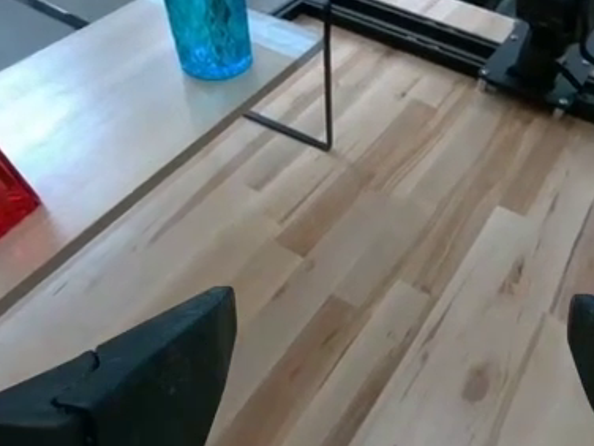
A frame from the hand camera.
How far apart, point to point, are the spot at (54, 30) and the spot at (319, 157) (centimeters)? about 227.1 centimeters
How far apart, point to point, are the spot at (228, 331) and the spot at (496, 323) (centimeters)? about 40.3 centimeters
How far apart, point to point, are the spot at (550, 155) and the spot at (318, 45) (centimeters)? about 31.3 centimeters
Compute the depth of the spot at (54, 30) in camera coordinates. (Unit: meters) about 2.431 meters
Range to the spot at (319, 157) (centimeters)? about 59.9 centimeters
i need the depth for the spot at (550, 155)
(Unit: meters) about 0.584 meters
